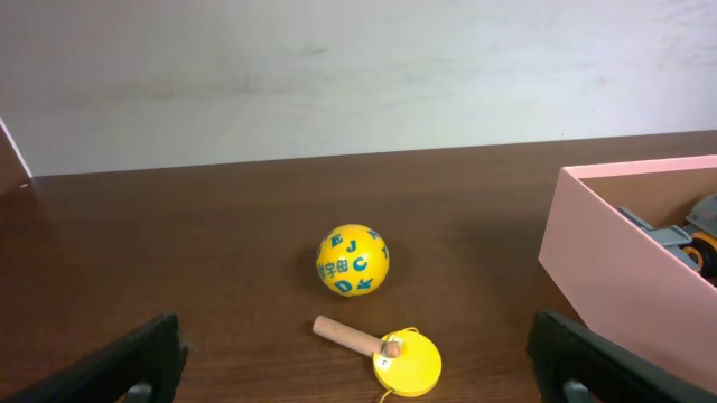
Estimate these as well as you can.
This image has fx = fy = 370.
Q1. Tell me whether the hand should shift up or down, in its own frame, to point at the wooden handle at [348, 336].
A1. Down

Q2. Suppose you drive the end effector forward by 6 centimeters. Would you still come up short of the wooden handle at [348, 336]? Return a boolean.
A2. True

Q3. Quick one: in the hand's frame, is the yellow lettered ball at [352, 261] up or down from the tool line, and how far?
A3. Down 10.4 centimeters

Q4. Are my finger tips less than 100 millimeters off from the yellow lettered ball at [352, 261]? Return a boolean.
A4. False

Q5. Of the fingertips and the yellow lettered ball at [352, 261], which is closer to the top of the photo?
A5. The yellow lettered ball at [352, 261]

